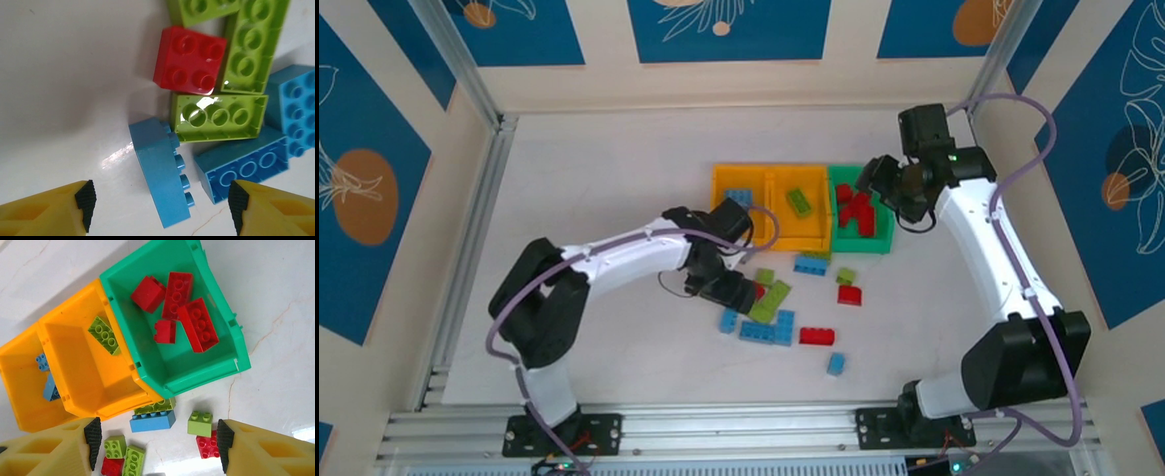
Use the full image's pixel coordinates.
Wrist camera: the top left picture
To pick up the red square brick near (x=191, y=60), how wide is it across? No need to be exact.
0.03 m.
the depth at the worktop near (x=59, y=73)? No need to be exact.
0.11 m.
